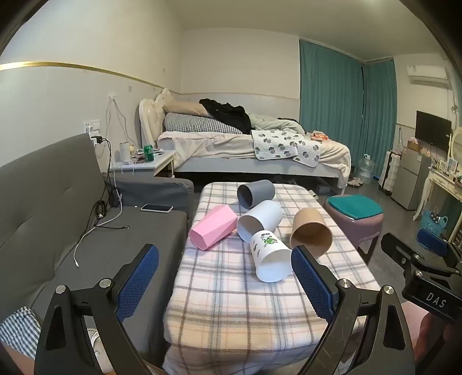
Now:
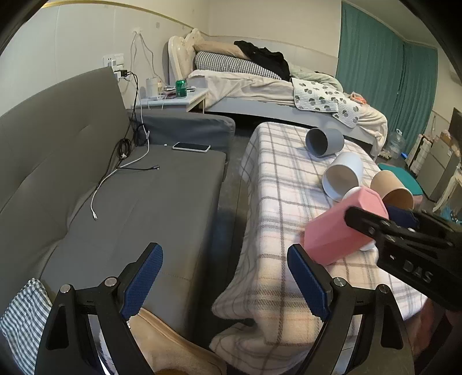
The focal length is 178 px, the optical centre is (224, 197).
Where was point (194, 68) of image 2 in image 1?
[163, 130]
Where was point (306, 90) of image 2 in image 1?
[265, 140]
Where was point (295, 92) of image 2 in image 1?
[255, 144]
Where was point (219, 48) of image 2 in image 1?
[186, 108]
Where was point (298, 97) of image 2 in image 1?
[258, 148]
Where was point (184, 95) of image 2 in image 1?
[151, 160]
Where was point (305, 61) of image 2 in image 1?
[269, 108]
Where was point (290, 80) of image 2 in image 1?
[250, 133]
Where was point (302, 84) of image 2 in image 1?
[261, 134]
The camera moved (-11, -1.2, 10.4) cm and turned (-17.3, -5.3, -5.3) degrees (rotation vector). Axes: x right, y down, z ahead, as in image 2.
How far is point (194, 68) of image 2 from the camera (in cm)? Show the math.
In image 1: (163, 130)
Lens distortion: too large to triangulate
Depth by eye ≈ 133.5 cm
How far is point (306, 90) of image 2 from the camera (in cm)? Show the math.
In image 1: (265, 140)
Lens distortion: too large to triangulate
Depth by eye ≈ 116.1 cm
